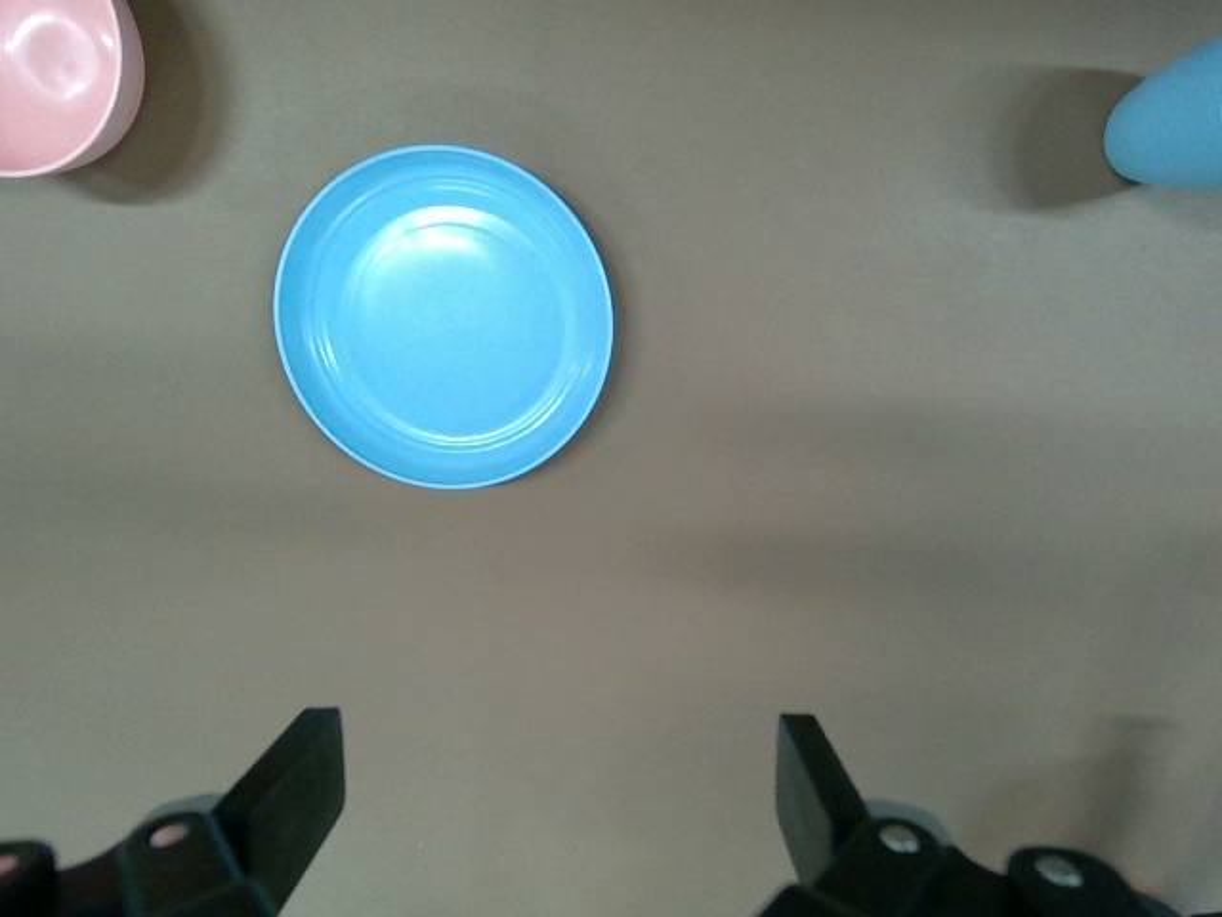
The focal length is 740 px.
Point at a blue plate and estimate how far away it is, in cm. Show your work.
Position in the image: (443, 316)
Edge pixels: (273, 317), (615, 317)
Apparent size = 615 - 273 = 342 px
Actual size ≈ 20.0 cm
Distance = focal length × actual size / apparent size = 740 × 20.0 / 342 = 43.3 cm
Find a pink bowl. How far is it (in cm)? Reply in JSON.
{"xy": [60, 79], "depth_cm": 41.1}
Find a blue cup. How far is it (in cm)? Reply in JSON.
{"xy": [1169, 115], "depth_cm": 37.1}
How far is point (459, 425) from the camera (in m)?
0.46
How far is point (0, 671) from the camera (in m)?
0.52
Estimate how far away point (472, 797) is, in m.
0.54
